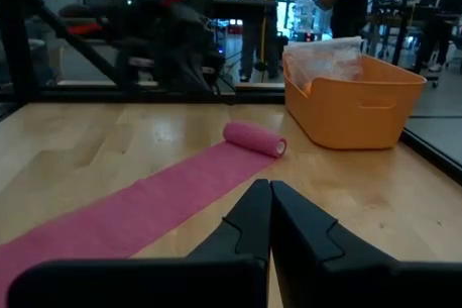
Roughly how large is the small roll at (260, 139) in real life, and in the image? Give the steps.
Real size ≈ 10.4 cm
Opposite edges: (225, 128), (285, 148)
Size in pixels = √((285 - 225)² + (148 - 128)²) = 63 px
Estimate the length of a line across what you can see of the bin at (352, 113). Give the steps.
Real size ≈ 23.6 cm
Opposite edges: (286, 101), (415, 103)
Size in pixels = √((415 - 286)² + (103 - 101)²) = 129 px
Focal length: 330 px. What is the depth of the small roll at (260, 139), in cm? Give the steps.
Depth = focal length · real size / size in pixels = 330 · 10.4 / 63 = 54.5 cm
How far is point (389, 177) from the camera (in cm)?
46.7
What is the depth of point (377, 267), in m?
0.04
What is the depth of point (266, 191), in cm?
9.4
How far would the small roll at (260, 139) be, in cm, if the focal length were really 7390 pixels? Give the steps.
Depth = focal length · real size / size in pixels = 7390 · 10.4 / 63 = 1219.9 cm
